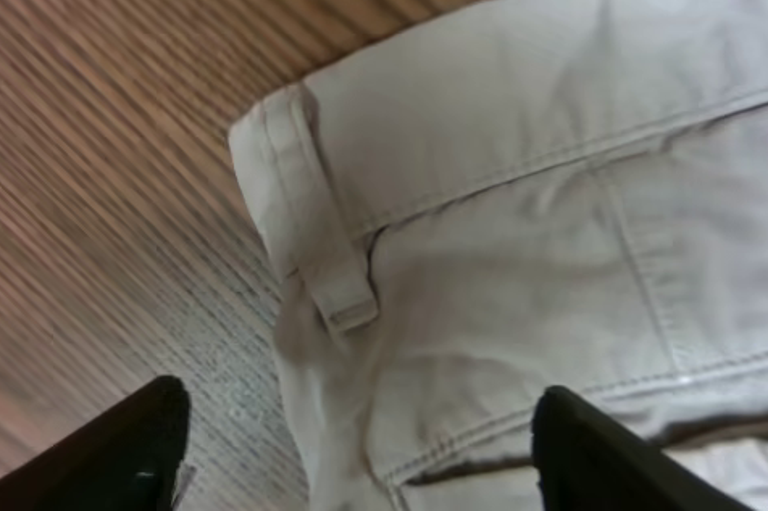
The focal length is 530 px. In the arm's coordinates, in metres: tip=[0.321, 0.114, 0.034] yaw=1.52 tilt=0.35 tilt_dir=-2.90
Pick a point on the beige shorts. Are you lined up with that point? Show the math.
Beige shorts: at (562, 187)
Spot straight below the gripper: (377, 334)
Gap right in the image ~ 0.045 m
Gap up in the image ~ 0.038 m
Image right, in the arm's axes = (cos(yaw), sin(yaw)) = (cos(1.52), sin(1.52)) = (0.051, 0.999)
Image up, in the arm's axes = (-sin(yaw), cos(yaw)) = (-0.999, 0.051)
Move = gap right * image right + gap up * image up = 0.045 * (0.051, 0.999) + 0.038 * (-0.999, 0.051) = (-0.036, 0.047) m
New position = tip + move = (0.321, 0.114) + (-0.036, 0.047) = (0.285, 0.161) m
Length of the move = sqrt((-0.036)**2 + 0.047**2) = 0.059 m
Lined up (within 0.02 m)? 0.059 >= 0.02, so no
